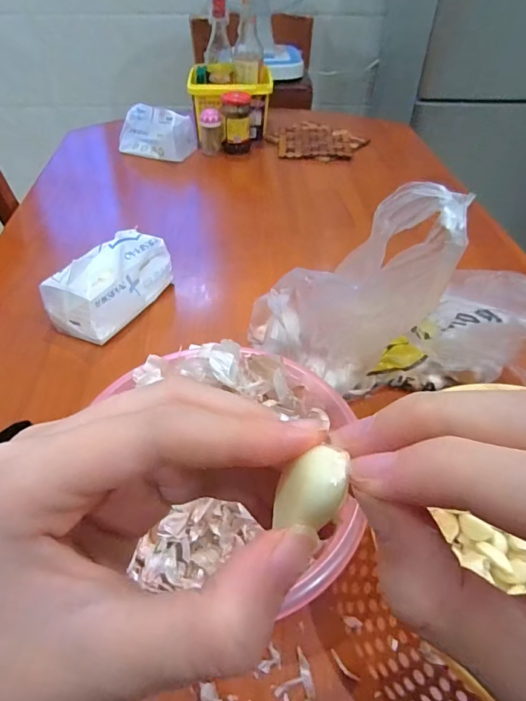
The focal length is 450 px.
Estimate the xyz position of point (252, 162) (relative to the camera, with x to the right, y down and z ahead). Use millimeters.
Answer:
(-25, -422, 985)

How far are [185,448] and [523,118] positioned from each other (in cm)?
175.6

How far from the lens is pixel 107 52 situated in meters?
1.765

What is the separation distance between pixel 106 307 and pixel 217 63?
0.800 meters

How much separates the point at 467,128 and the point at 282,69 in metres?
0.650

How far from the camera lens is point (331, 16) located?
165.1cm

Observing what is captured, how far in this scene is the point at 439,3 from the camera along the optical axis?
5.085 feet

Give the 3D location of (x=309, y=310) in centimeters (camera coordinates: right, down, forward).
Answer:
(4.1, -3.7, 40.5)

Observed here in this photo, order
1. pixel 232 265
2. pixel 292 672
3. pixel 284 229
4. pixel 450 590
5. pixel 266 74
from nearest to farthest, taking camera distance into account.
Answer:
pixel 450 590 < pixel 292 672 < pixel 232 265 < pixel 284 229 < pixel 266 74

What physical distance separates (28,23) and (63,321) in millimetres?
1789

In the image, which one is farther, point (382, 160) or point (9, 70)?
point (9, 70)

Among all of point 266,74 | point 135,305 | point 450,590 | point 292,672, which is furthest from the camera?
point 266,74

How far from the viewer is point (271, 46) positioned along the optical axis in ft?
4.387

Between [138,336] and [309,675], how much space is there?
15.97 inches

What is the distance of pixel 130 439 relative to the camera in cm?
9.7

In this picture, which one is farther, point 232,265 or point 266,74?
point 266,74

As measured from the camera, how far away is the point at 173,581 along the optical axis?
318 millimetres

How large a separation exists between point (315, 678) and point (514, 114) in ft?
5.469

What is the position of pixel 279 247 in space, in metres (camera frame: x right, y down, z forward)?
(0.026, -0.167, 0.718)

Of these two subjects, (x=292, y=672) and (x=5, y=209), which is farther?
(x=5, y=209)

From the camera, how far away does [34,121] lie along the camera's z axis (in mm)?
1848

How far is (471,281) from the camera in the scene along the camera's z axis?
51.5 cm

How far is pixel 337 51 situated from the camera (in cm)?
173.3
